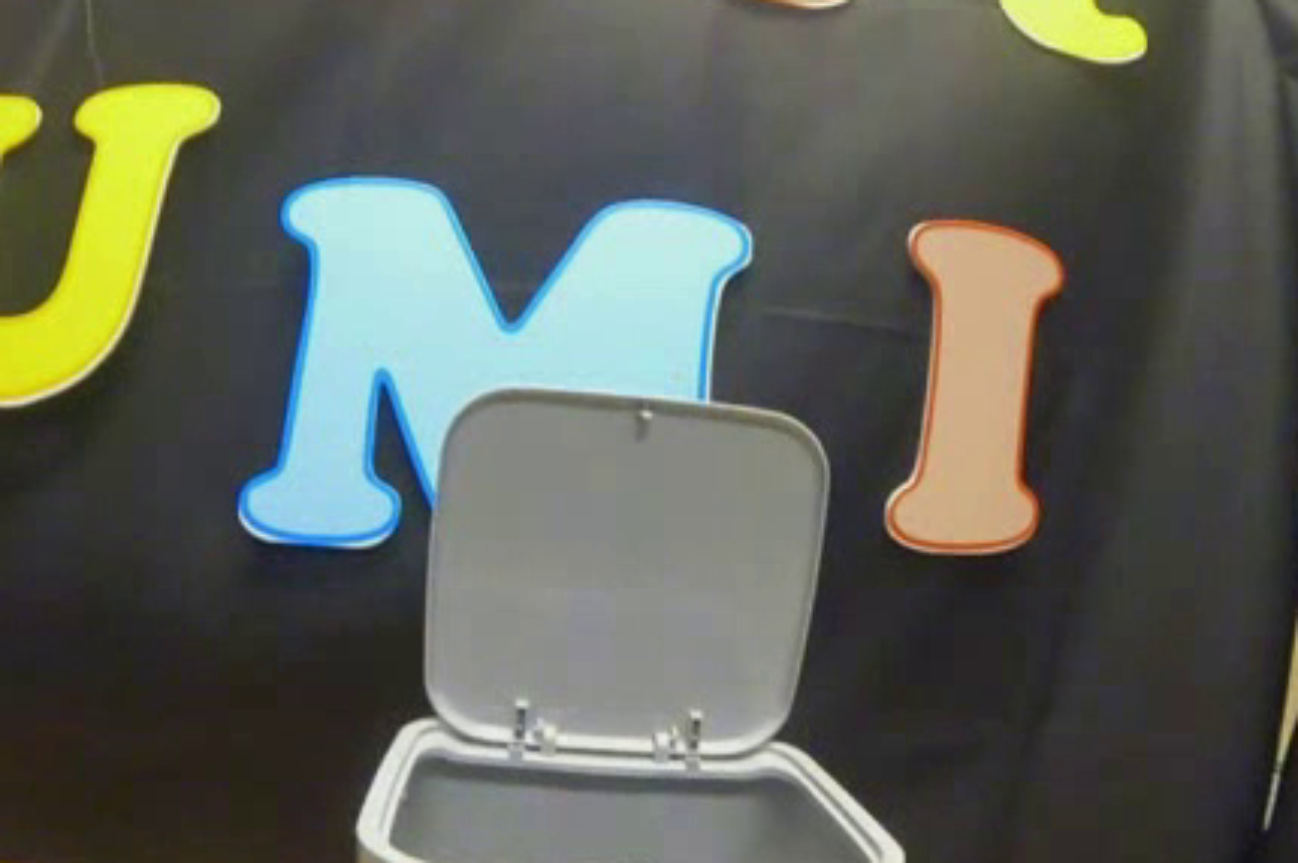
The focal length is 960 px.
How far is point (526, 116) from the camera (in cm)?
65.4
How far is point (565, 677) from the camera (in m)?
0.475
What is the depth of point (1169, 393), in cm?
76.6
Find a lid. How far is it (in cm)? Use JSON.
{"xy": [629, 505], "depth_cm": 46.0}
